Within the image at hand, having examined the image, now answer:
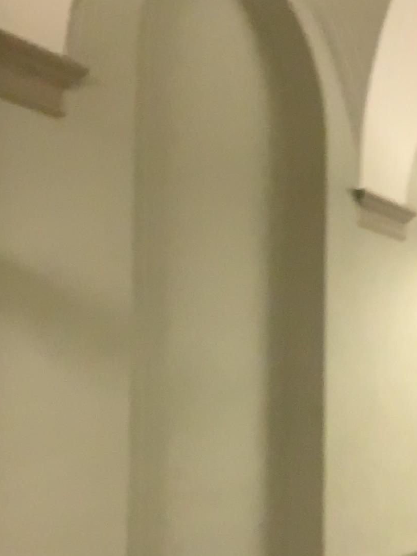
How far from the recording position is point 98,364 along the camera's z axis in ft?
13.0

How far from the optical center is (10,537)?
3.48 m

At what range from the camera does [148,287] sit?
4708 millimetres

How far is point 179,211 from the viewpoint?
4886mm

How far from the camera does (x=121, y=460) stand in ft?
13.3

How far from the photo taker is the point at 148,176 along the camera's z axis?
4.79m

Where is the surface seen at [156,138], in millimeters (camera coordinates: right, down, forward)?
(-294, -793, 4843)

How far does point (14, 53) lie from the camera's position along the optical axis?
3.70 m

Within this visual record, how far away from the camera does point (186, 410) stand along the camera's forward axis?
481cm

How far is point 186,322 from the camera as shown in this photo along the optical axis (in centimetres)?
487

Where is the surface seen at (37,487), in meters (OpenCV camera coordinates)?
(-0.75, 0.92, 3.62)

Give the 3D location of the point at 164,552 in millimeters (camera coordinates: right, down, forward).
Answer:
(-253, 1540, 4567)

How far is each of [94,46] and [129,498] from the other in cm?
230
